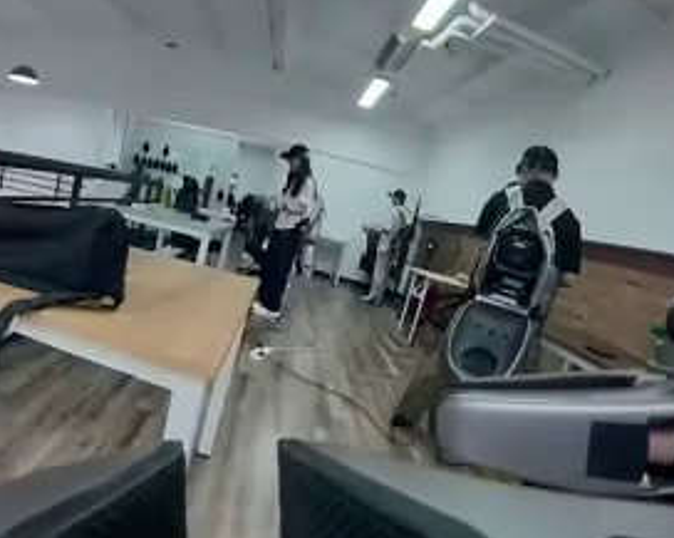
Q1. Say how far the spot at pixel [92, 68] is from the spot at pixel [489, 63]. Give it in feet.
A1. 19.1 feet

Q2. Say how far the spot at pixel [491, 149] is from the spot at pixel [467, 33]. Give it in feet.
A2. 6.2 feet

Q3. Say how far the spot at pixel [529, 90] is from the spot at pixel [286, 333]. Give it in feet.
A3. 11.6 feet

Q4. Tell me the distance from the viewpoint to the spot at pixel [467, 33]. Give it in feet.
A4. 9.0 feet

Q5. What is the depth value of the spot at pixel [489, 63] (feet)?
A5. 13.0 feet

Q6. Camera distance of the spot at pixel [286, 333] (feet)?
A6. 10.3 feet

